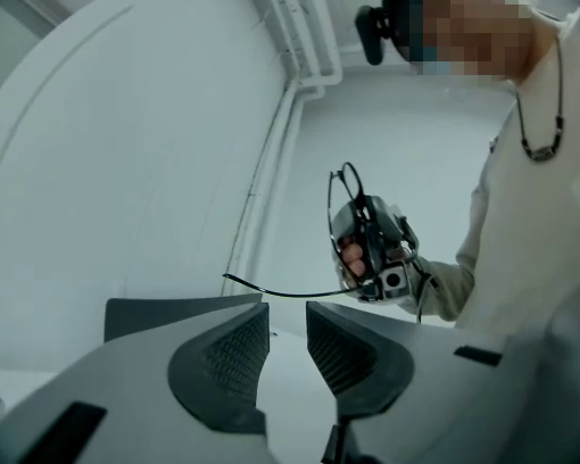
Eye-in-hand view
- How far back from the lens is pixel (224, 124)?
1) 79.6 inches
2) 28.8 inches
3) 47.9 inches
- 2)
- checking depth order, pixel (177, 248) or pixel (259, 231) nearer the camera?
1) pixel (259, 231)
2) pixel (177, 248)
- 2)
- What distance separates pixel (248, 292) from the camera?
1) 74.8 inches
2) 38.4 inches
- 2)
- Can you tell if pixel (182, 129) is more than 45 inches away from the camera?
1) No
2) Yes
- 1)
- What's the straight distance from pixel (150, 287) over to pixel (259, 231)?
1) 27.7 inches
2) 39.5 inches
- 1)
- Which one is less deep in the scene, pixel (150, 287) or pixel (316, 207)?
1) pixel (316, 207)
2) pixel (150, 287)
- 2)
